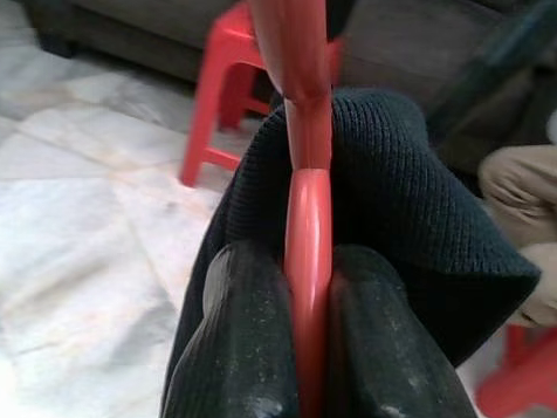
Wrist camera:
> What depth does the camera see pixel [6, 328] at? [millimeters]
829 millimetres
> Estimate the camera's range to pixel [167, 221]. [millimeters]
1108 millimetres
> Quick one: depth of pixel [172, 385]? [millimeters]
60 millimetres
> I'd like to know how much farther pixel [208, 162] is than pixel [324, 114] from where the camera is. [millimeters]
1084 millimetres
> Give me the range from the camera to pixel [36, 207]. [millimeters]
1040 millimetres
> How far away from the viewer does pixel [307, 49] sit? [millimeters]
77 millimetres
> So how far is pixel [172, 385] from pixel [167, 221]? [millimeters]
1077 millimetres
